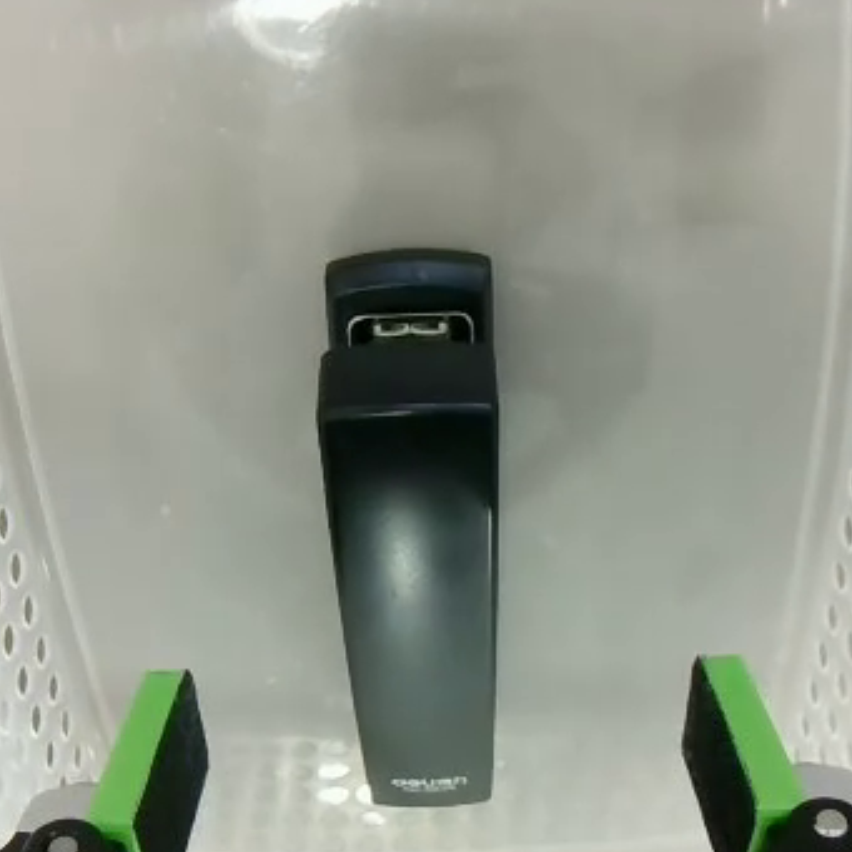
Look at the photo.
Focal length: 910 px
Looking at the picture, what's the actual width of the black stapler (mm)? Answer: 27 mm
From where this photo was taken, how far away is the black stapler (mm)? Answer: 147 mm
